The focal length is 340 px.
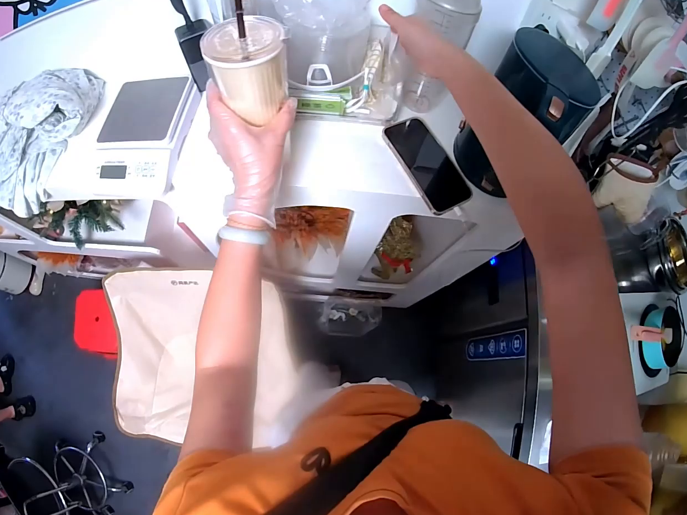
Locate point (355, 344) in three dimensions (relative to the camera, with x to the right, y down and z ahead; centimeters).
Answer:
(5.6, 34.9, 135.8)

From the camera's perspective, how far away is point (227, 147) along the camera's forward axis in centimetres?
34.9

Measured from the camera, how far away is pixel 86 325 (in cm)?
100.8

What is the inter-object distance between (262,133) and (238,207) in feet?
0.290

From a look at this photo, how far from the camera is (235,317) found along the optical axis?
36.0 centimetres

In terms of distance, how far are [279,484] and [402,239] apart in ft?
2.383

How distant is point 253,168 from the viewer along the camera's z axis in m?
0.360

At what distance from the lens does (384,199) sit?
533 millimetres

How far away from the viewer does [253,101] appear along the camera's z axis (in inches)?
13.32

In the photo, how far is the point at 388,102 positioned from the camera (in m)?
0.467

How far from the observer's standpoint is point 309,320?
103.8 centimetres

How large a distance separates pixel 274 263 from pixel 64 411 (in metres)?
1.408

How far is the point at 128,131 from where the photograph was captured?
436 millimetres

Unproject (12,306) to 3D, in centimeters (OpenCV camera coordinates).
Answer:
(-184.4, 27.2, 122.8)

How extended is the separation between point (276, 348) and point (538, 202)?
2.586 feet

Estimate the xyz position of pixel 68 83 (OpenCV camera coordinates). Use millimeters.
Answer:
(-487, -338, 418)
